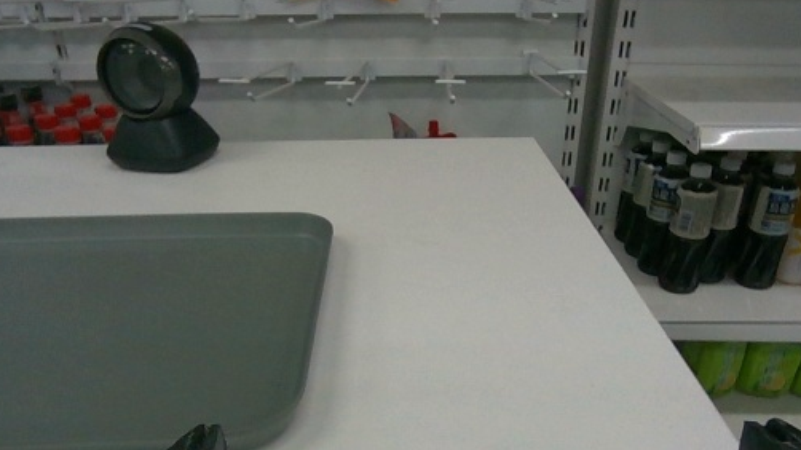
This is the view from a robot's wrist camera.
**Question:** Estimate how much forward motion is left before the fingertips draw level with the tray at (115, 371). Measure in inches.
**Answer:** ~8.0 inches

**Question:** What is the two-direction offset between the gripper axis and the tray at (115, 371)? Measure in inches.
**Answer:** left by 7.1 inches, then down by 5.5 inches

